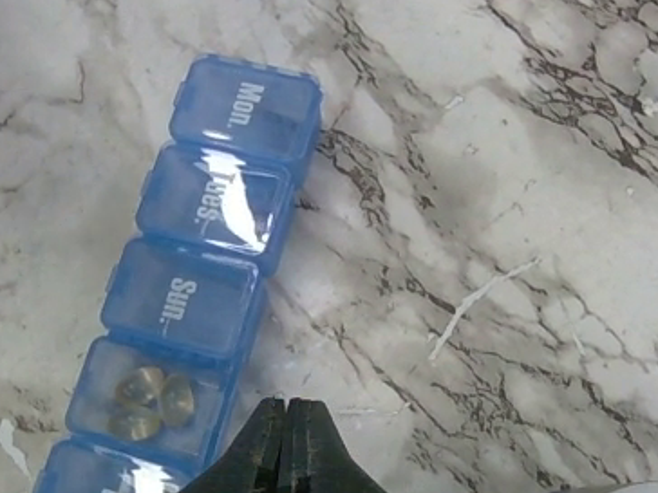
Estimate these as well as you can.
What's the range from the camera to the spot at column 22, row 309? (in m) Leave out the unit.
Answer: 0.212
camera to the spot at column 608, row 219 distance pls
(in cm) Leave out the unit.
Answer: 21.0
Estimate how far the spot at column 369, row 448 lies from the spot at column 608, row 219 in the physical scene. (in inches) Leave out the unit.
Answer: 3.8
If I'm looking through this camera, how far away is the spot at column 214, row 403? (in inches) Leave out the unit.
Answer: 7.1
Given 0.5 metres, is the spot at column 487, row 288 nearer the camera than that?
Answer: Yes
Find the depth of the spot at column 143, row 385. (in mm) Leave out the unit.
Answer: 182
